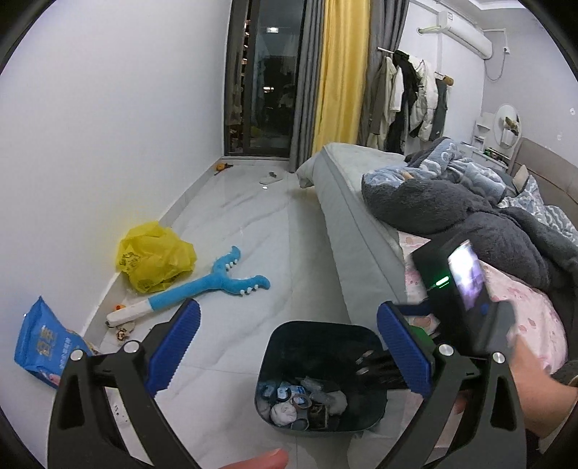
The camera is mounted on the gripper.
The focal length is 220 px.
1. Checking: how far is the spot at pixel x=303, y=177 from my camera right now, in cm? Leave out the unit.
142.9
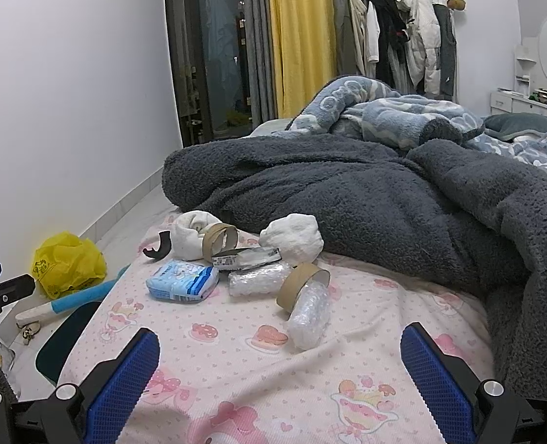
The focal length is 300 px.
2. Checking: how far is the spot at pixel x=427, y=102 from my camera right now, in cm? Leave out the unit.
64.8
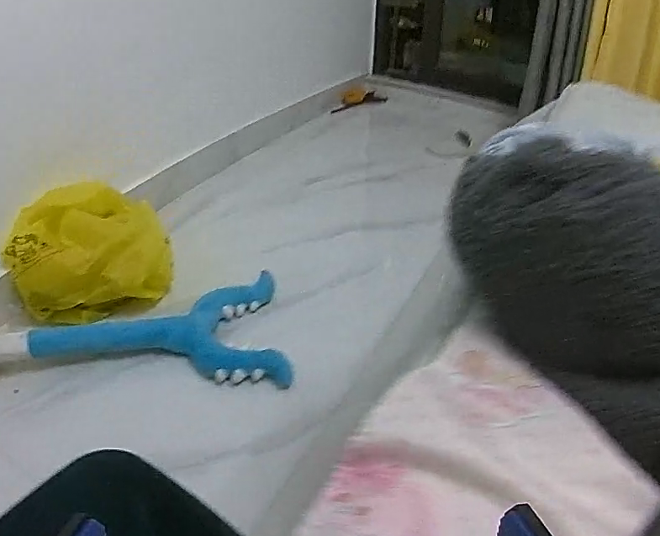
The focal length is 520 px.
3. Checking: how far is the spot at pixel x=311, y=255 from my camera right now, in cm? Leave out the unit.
114.0
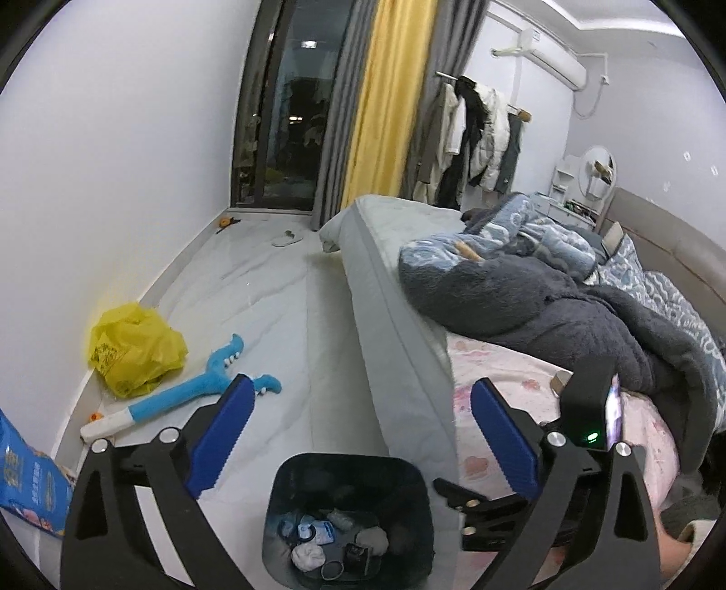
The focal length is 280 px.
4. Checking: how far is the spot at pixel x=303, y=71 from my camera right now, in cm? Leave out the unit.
163.9
